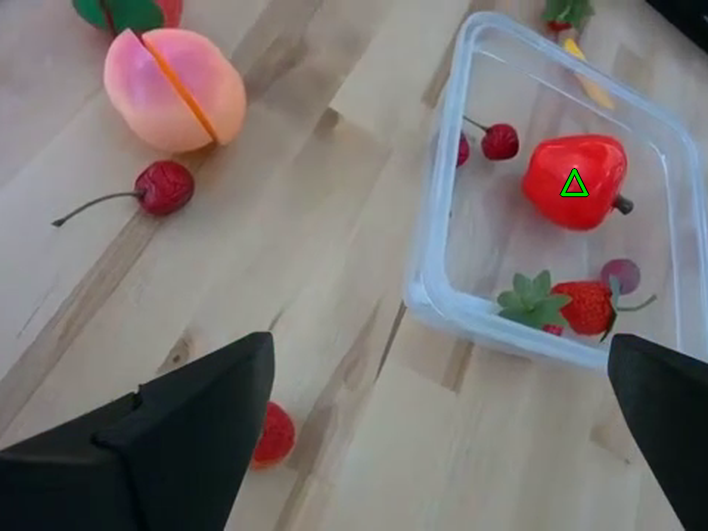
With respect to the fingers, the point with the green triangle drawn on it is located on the right.
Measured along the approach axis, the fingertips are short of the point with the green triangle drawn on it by 17.6 centimetres.
